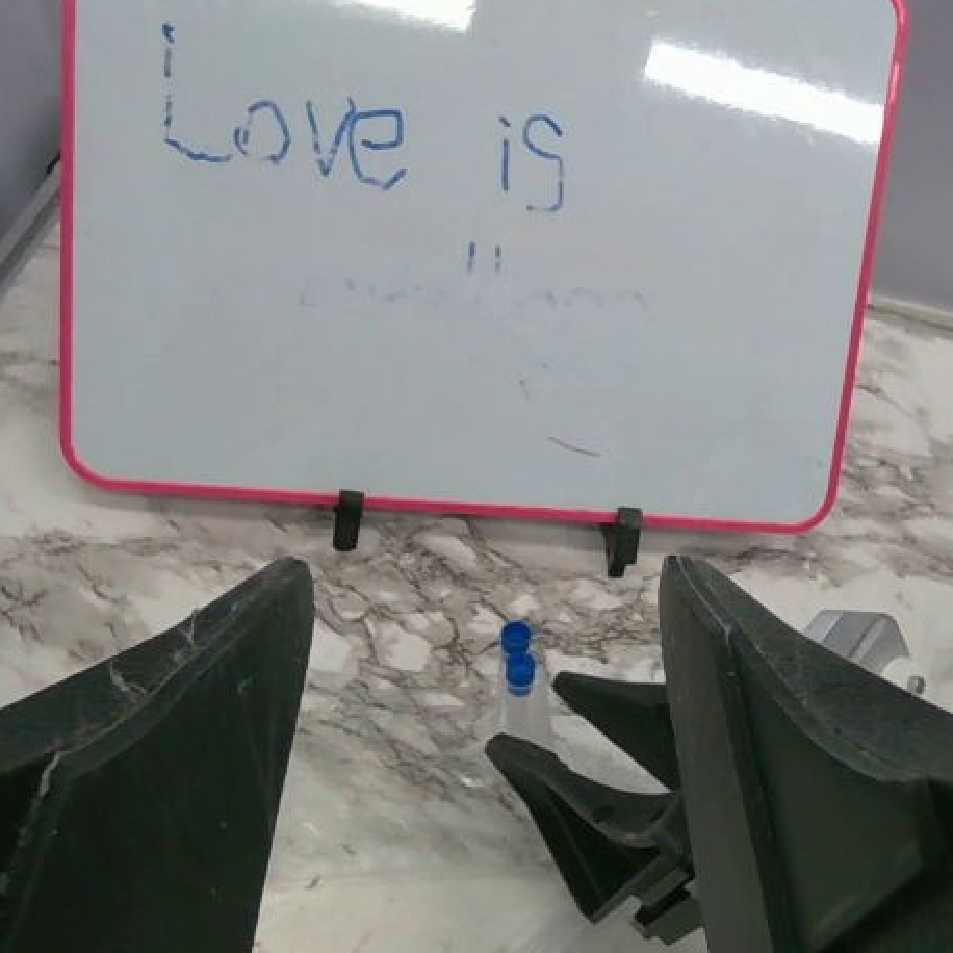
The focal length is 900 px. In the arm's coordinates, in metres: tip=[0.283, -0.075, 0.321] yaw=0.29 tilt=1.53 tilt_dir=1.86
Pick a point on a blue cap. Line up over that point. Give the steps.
Blue cap: at (523, 666)
Spot straight below the gripper: (377, 931)
Gap right in the image: about 0.048 m
Gap up in the image: about 0.090 m
Image right, in the arm's axes = (cos(yaw), sin(yaw)) = (cos(0.29), sin(0.29)) = (0.958, 0.286)
Image up, in the arm's axes = (-sin(yaw), cos(yaw)) = (-0.286, 0.958)
Move = gap right * image right + gap up * image up = 0.048 * (0.958, 0.286) + 0.090 * (-0.286, 0.958) = (0.020, 0.100) m
Target = tip + move = (0.283, -0.075) + (0.020, 0.100) = (0.303, 0.025) m
Distance to move = sqrt(0.020^2 + 0.100^2) = 0.102 m
Lined up before moving (within 0.02 m)? 0.102 >= 0.02, so no
